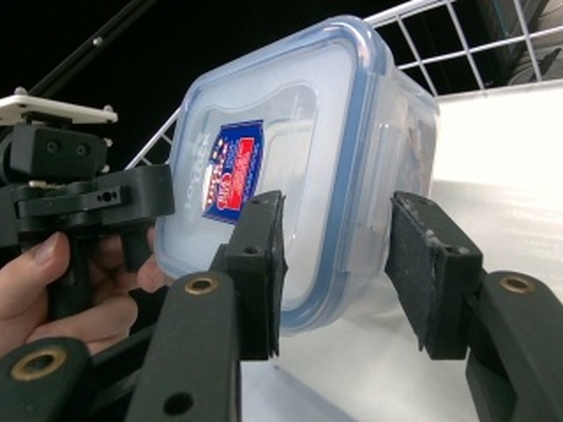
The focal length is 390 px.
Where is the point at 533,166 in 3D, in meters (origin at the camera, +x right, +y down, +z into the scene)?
(0.253, -0.044, 0.362)

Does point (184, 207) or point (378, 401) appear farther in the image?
point (378, 401)

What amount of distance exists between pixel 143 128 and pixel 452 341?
118.7 centimetres

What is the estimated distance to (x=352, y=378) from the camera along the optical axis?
33.8 cm

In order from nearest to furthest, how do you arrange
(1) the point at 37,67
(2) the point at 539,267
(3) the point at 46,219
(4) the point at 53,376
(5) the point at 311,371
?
(4) the point at 53,376 < (3) the point at 46,219 < (2) the point at 539,267 < (5) the point at 311,371 < (1) the point at 37,67

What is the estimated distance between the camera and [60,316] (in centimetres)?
23.3

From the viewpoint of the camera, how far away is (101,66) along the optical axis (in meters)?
1.062

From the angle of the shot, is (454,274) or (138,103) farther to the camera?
(138,103)

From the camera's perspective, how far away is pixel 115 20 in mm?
1054

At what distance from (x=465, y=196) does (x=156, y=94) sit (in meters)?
0.990

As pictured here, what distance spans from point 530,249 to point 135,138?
3.523 feet

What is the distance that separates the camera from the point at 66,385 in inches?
2.12

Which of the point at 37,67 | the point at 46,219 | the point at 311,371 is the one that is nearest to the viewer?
the point at 46,219

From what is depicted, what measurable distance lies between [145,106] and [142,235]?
101.3cm

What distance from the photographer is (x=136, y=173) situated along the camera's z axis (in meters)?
0.175

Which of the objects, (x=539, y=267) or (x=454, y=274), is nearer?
(x=454, y=274)

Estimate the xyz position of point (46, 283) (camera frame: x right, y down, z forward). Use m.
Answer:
(-0.120, 0.037, 0.208)

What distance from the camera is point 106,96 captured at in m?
1.084

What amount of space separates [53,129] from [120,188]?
0.309ft

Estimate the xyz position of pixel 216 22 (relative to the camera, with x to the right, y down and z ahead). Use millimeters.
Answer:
(-196, -575, 1184)

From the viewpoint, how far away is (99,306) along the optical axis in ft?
0.788

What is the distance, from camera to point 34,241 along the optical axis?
207 millimetres

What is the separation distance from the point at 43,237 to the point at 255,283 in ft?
0.586
